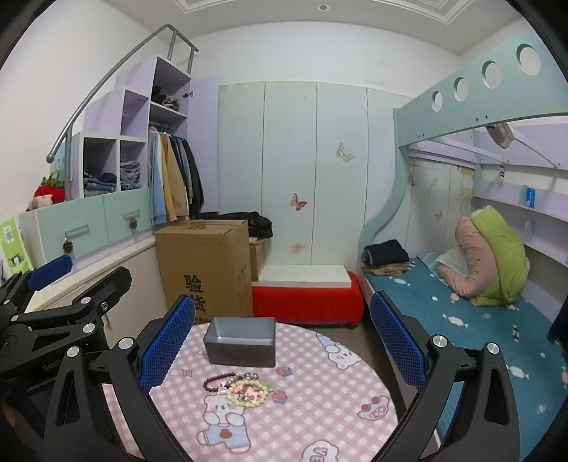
How far does the camera sit from the point at (405, 224)? Tell me briefly.
Answer:
Its depth is about 161 centimeters.
How much more depth does the point at (312, 93) have than the point at (200, 224)? Tell me briefly.
Answer:
It's 20 centimeters deeper.
Give the depth of the point at (357, 298) relative to the camera. Tell me briefly.
Answer:
Looks like 143 centimeters.
Not the pixel distance, the real one: how far is the point at (357, 298) from the point at (312, 93)? Tell me briefly.
Answer:
Straight line: 158 centimeters.
Is it the case that the point at (332, 329) lies farther from the camera than the point at (130, 135)?
Answer:
yep
How far apart, point to point, are the point at (130, 135) and the point at (405, 224)? Tell me briefly.
Answer:
Somewhere around 214 centimeters.
